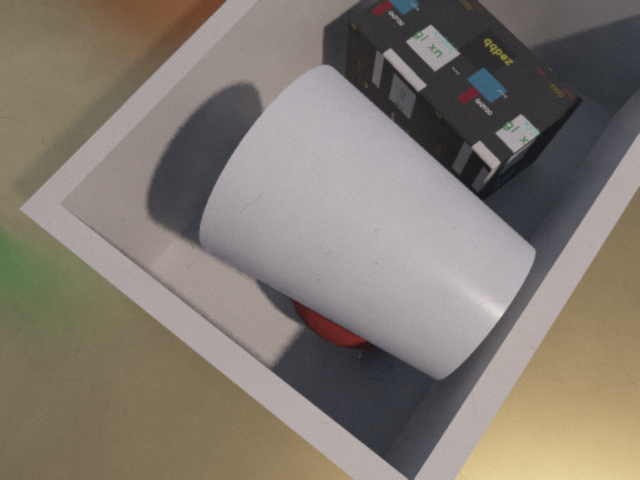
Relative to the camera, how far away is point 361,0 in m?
0.375

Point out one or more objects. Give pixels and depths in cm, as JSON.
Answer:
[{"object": "box", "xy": [458, 86], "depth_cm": 30.5}]

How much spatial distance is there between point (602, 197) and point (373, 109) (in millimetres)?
106

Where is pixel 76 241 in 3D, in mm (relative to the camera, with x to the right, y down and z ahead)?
(-99, 1, 231)

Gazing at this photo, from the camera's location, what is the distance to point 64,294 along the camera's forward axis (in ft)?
1.138

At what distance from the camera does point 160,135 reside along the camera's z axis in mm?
270

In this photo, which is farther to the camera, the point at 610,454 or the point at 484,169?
the point at 610,454

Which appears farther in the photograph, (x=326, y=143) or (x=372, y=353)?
(x=372, y=353)

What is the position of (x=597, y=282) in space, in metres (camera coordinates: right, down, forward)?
(0.170, 0.026, 0.350)

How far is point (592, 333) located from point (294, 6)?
0.255 meters

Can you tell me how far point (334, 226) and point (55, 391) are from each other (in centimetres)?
22.7

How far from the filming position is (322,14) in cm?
33.8

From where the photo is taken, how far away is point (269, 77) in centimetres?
33.0

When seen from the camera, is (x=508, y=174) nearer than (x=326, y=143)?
No

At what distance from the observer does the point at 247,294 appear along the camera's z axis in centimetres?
34.4

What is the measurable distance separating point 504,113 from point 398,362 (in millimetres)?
150

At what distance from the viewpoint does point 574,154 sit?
0.375 metres

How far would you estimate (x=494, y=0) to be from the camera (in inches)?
14.71
